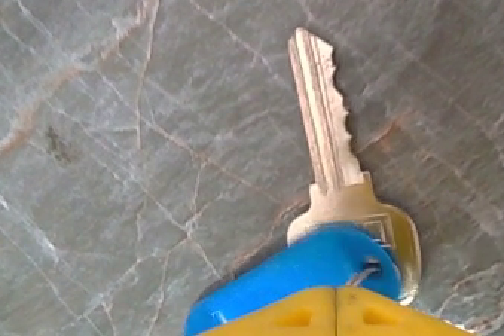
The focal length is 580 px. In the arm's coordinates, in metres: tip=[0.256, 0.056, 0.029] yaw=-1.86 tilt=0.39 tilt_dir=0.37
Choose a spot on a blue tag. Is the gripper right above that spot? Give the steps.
Blue tag: at (281, 284)
Going straight down, the gripper lands at: (356, 282)
Error right in the image ≈ -0.015 m
Error up in the image ≈ -0.002 m
Image right, in the arm's axes = (cos(yaw), sin(yaw)) = (cos(-1.86), sin(-1.86)) = (-0.285, -0.958)
Image up, in the arm's axes = (-sin(yaw), cos(yaw)) = (0.958, -0.285)
Move = error right × image right + error up × image up = -0.015 × (-0.285, -0.958) + (-0.002) × (0.958, -0.285) = (0.002, 0.015) m
Goal = tip + move = (0.256, 0.056) + (0.002, 0.015) = (0.258, 0.071) m
Distance to move = √(0.002² + 0.015²) = 0.015 m
Lined up (within 0.02 m)? 0.015 < 0.02, so yes
